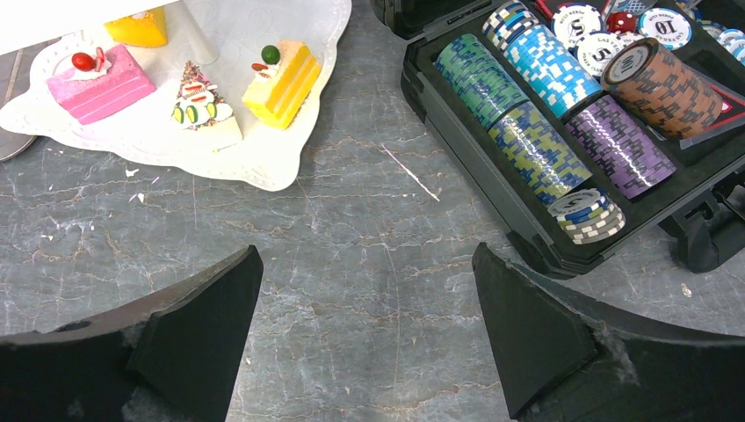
Tell me whether the pink cake at (91, 92) is left or right of the end effector.
Answer:
left
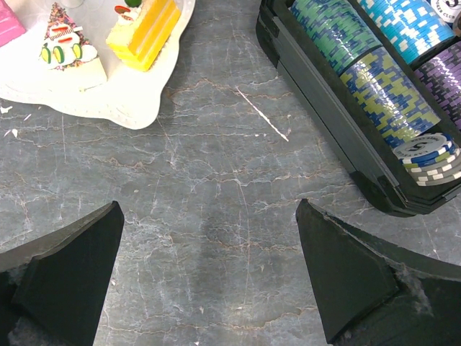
Tell me whether the tray at (123, 101) is left or right of the end effector.
Answer:
left
